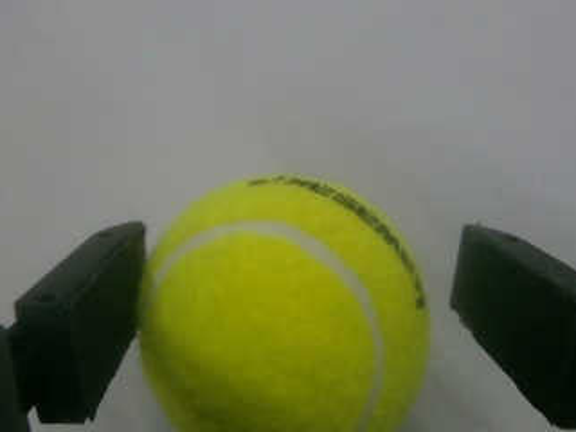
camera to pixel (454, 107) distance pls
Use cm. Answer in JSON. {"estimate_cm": 18.0}
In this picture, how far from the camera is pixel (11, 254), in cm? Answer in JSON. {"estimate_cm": 14.3}
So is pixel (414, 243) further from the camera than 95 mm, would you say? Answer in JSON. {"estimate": true}
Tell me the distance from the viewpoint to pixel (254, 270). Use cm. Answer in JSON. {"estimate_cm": 7.1}
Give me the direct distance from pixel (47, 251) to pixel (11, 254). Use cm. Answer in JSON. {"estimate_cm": 1.4}
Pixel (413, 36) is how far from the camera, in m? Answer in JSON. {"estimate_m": 0.206}
